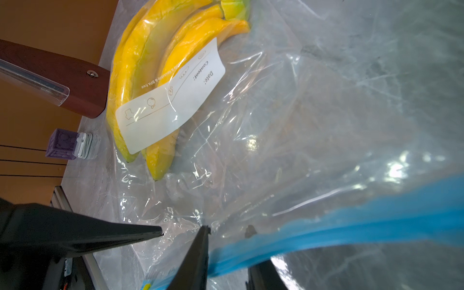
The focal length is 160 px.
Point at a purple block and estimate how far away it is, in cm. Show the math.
Pixel: (62, 144)
Edge pixels: (60, 158), (63, 129)
Span in the image = sqrt((63 - 60)**2 + (158 - 129)**2) = 29 px
Real span ~ 7.1 cm
Distance from the camera = focal length * real span / span in the image = 160 * 7.1 / 29 = 39.2 cm
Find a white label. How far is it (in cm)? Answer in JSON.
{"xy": [173, 100], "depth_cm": 15.9}
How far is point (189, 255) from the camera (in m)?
0.071
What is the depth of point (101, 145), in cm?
36.1
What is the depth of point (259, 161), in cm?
14.0
